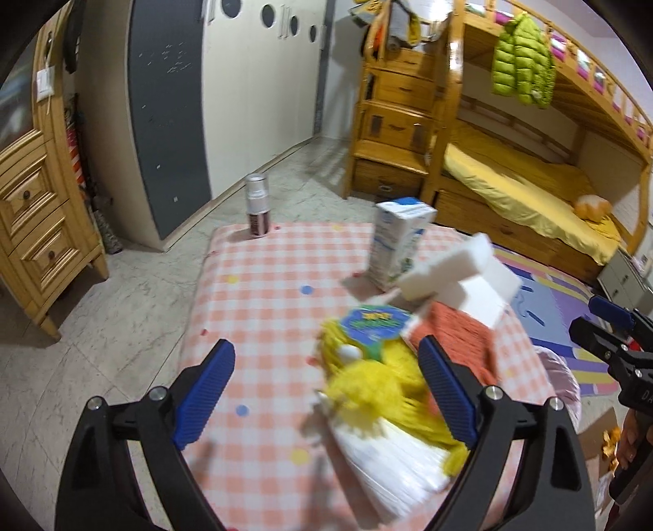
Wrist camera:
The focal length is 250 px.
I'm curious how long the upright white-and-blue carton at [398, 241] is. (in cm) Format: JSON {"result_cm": 11.7}
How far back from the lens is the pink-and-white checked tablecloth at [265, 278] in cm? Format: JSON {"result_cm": 32.0}
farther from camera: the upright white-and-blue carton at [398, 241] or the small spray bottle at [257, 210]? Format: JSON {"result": "small spray bottle"}
